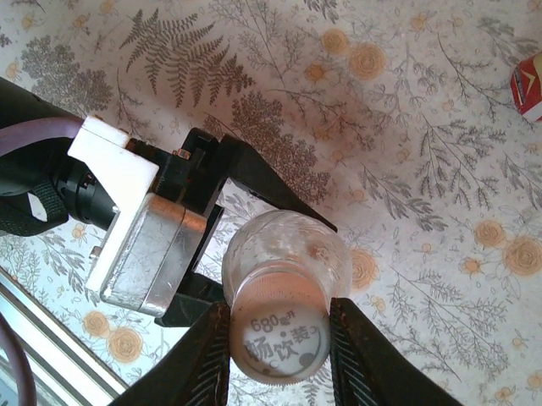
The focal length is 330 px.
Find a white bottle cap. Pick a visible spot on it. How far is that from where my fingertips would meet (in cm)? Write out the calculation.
Where the fingertips would meet: at (279, 316), depth ≈ 9.6 cm
White bottle cap: at (279, 329), depth ≈ 9.5 cm
Ahead = object depth − fingertip depth = 9.5 − 9.6 = -0.1 cm
Right of the fingertips ≈ 0.0 cm
Down from the fingertips ≈ 0.3 cm
Straight-line distance = √(ahead² + right² + down²) = √((-0.1)² + 0.0² + 0.3²) = 0.3 cm
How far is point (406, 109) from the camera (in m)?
0.344
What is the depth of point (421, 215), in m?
0.342
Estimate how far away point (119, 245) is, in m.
0.116
